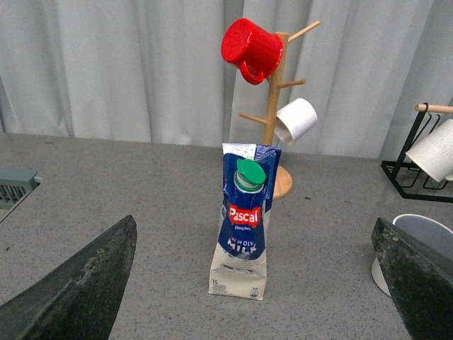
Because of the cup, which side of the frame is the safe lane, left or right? Left
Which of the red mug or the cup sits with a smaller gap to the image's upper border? The red mug
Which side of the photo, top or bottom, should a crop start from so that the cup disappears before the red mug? Bottom
